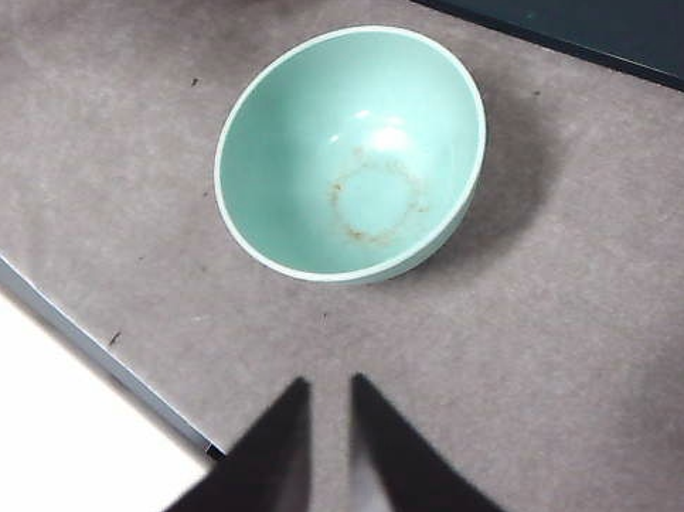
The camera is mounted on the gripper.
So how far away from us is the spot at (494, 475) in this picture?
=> It's roughly 262 millimetres from the lens.
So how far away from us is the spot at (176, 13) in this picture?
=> It's roughly 406 millimetres from the lens.
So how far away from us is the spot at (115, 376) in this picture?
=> It's roughly 334 millimetres from the lens.
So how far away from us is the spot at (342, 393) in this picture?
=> It's roughly 292 millimetres from the lens.
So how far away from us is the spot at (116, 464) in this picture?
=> It's roughly 312 millimetres from the lens.
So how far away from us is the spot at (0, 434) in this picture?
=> It's roughly 337 millimetres from the lens.
